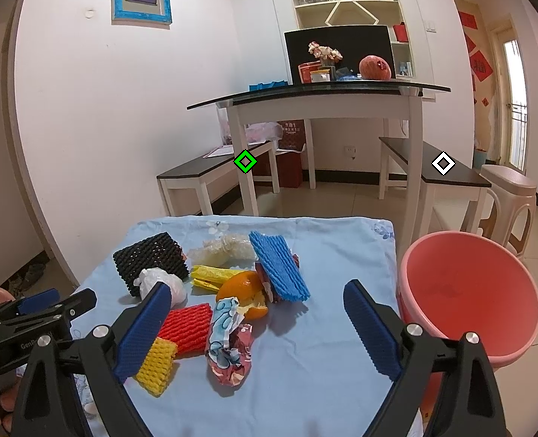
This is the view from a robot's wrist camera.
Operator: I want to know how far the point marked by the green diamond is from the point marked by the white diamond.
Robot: The distance is about 85.1 cm.
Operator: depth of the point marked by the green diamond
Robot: The camera is 82.7 cm from the point marked by the green diamond.
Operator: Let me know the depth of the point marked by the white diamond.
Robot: Its depth is about 77.2 cm.
